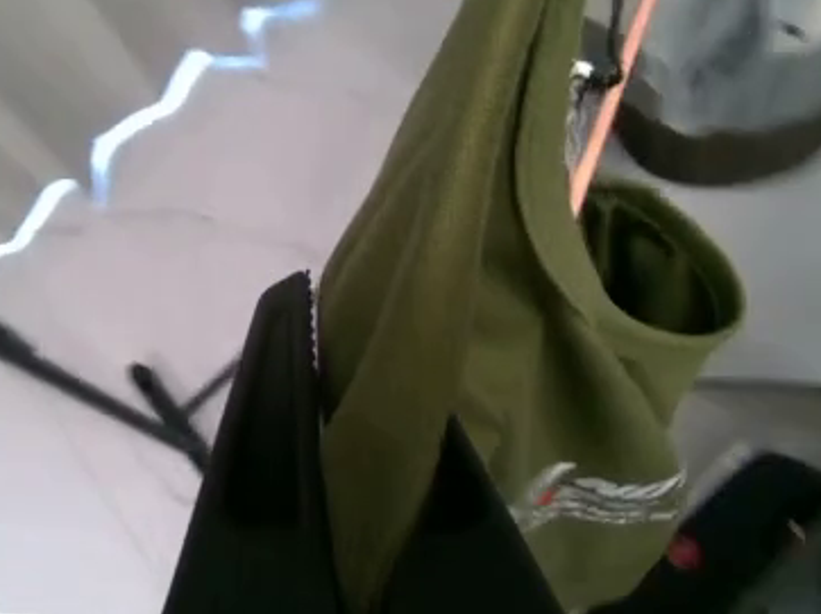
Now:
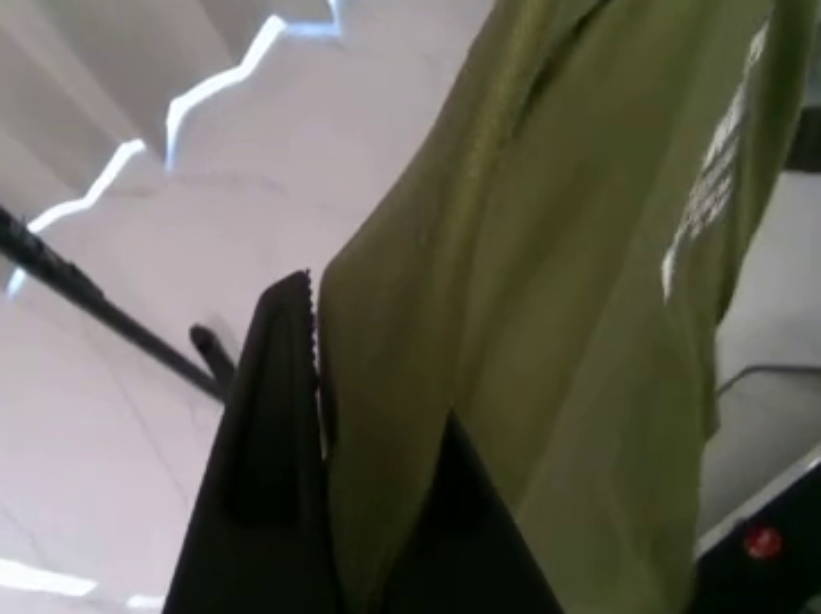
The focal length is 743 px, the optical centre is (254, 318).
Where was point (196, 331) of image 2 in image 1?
[136, 370]
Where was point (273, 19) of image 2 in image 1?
[196, 53]
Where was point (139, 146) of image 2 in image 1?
[68, 185]
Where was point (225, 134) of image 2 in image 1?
[154, 169]
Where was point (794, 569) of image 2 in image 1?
[712, 576]
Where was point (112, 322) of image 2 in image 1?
[46, 377]
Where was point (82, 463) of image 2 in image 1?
[27, 510]
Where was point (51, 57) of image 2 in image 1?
out of view
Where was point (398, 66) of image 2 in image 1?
[320, 97]
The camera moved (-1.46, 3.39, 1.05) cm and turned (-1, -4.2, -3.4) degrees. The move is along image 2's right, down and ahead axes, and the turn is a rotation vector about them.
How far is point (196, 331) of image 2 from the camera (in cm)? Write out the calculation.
In image 1: (136, 370)
Lens distortion: small
Corrected for the turn = (136, 370) rotated by (1, 4.2, 3.4) degrees = (189, 351)
Disparity in y = 351 − 331 = 20 px
Pixels from centre = 351 − 318 = 33 px
Depth = (focal length × move down − pixels from centre × move ahead) ÷ disparity = (743 × 3.39 − 33 × 1.05) ÷ 20 = (2518.77 − 34.65) ÷ 20 = 2484.12 ÷ 20 = 124.2 cm
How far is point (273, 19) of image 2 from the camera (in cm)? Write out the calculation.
In image 1: (196, 53)
Lens distortion: small
Corrected for the turn = (196, 53) rotated by (1, 4.2, 3.4) degrees = (267, 38)
Disparity in y = 38 − 19 = 19 px
Pixels from centre = 38 − 318 = -280 px
Depth = (focal length × move down − pixels from centre × move ahead) ÷ disparity = (743 × 3.39 − (-280) × 1.05) ÷ 19 = (2518.77 − (-294)) ÷ 19 = 2812.77 ÷ 19 = 148.0 cm
